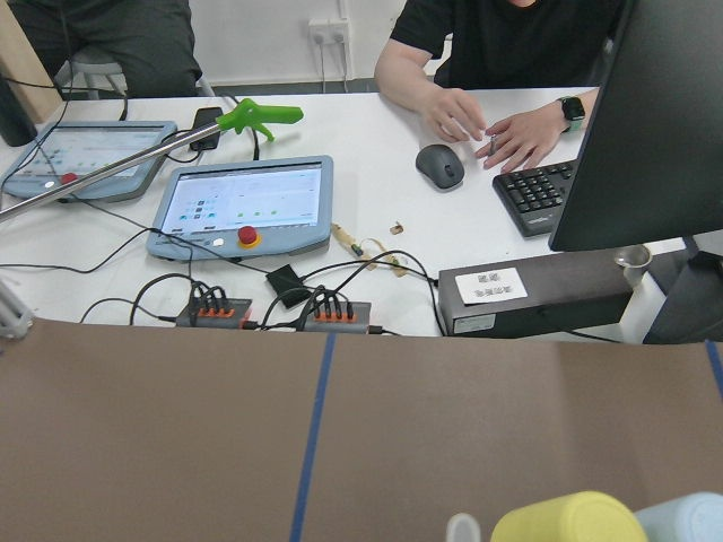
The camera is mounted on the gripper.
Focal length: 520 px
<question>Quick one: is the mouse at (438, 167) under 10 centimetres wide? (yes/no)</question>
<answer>Yes.</answer>
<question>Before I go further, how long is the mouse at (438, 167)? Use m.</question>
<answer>0.094 metres.</answer>
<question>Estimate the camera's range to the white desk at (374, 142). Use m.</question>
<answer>1.000 metres.</answer>
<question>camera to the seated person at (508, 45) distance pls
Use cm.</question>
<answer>109.0 centimetres.</answer>
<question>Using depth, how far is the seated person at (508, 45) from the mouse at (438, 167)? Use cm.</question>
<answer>39.4 centimetres.</answer>
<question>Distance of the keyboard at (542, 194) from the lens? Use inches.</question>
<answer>33.0 inches.</answer>
